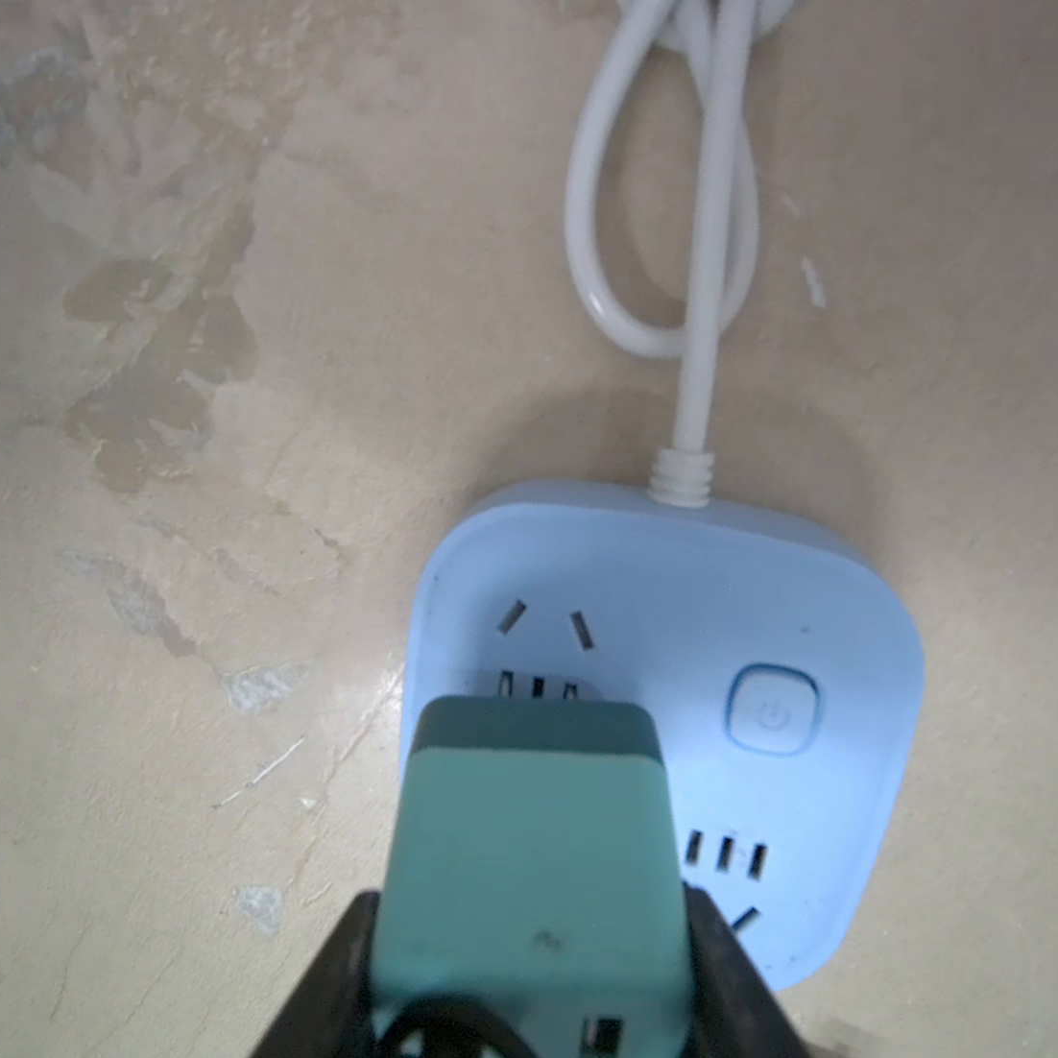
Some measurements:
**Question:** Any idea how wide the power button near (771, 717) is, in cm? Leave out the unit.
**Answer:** 1.6

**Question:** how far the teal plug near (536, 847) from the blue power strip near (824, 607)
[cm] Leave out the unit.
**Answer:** 6.4

